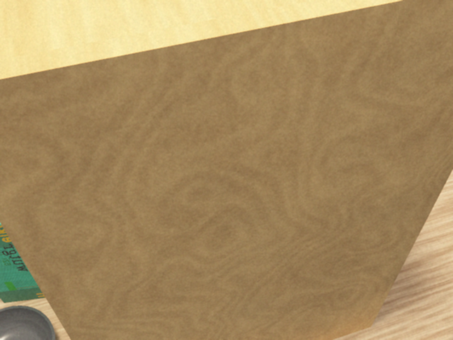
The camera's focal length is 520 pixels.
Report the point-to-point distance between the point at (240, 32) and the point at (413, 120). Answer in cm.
14.0

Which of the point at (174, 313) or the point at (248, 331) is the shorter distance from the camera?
point at (174, 313)

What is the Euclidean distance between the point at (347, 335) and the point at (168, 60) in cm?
44.9

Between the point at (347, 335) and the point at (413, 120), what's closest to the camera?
point at (413, 120)

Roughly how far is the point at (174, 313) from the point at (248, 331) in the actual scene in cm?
10.3

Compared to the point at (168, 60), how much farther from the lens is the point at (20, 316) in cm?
35.1

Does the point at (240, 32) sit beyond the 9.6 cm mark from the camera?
Yes

